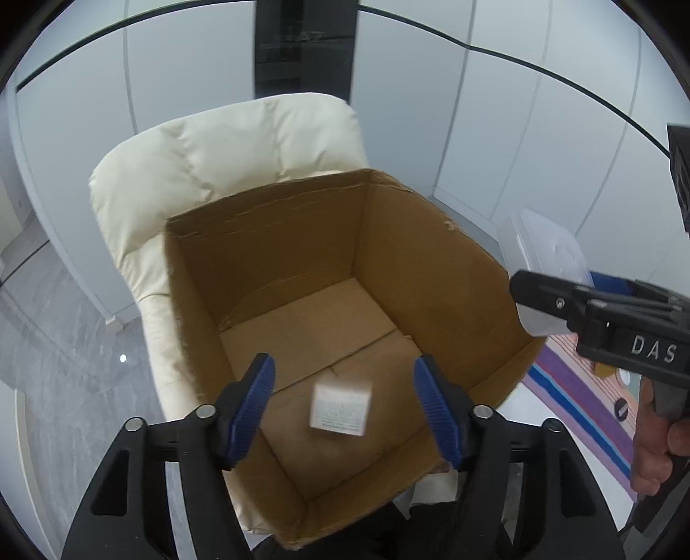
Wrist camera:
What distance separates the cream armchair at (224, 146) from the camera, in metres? That's 0.362 metres.
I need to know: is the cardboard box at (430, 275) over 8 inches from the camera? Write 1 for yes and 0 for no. 1
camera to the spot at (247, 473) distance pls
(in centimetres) 12.4 centimetres from the camera.
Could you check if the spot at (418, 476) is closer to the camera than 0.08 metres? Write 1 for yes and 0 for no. 0
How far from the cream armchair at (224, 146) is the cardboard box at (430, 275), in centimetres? Roughly 38.1 centimetres in a straight line.
